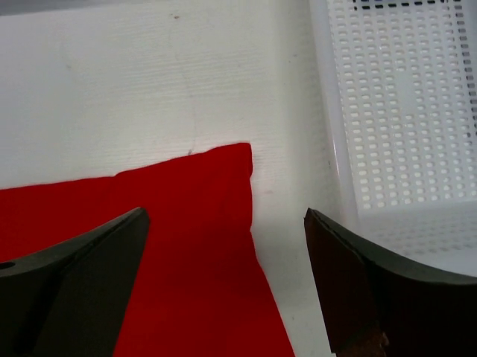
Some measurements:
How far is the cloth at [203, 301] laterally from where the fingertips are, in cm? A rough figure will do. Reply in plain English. To line the gripper up with the cloth at [203, 301], it needs to move 3 centimeters left.
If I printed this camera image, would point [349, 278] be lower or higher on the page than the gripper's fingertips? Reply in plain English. Point [349, 278] is lower in the camera image.
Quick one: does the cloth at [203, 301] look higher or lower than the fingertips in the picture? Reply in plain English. The cloth at [203, 301] is lower in the picture.
